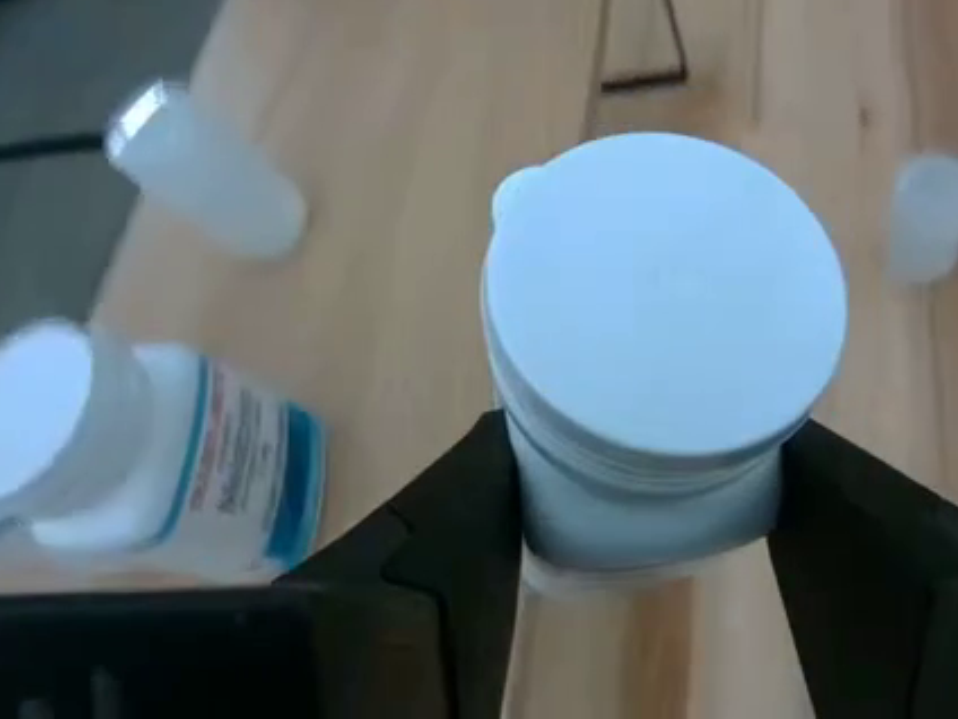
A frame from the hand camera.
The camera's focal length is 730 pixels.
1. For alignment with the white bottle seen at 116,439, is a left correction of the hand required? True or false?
True.
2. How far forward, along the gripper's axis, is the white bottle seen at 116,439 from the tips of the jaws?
Approximately 3.5cm.
